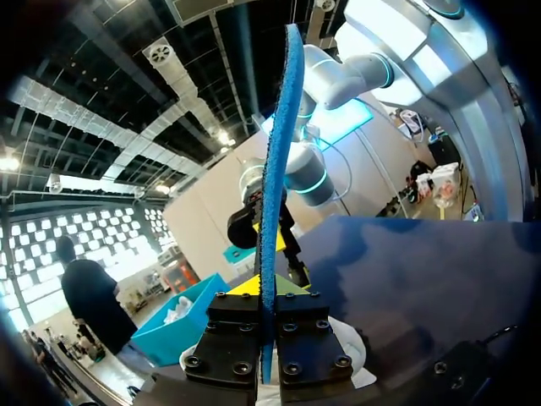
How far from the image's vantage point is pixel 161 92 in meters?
3.797

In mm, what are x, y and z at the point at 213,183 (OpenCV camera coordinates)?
(-762, -329, 2354)

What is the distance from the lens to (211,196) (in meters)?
2.372

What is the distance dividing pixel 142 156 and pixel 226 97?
3972 millimetres

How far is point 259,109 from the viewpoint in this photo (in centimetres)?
648.1

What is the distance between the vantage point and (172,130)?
212.04 inches

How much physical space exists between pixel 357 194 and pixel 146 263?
7.930 meters

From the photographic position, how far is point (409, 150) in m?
2.128

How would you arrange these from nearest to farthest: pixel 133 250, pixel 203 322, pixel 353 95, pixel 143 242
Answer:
pixel 353 95 < pixel 203 322 < pixel 133 250 < pixel 143 242

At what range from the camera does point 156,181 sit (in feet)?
22.812

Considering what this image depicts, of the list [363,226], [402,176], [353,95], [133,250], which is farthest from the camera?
[133,250]

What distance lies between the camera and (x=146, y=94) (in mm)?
3523

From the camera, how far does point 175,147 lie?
6.231 metres

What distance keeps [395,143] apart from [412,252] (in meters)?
2.730

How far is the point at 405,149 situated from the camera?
84.28 inches

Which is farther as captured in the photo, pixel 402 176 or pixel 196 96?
pixel 196 96

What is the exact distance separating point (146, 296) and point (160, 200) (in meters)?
4.528

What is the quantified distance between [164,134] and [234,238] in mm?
6808

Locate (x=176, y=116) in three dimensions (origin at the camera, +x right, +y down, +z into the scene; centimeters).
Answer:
(-298.7, -292.0, 465.4)

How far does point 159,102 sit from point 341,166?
5.417 meters

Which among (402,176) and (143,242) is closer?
(402,176)

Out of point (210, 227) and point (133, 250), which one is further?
point (133, 250)

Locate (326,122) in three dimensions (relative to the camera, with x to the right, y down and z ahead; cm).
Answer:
(57.0, -84.1, 156.8)
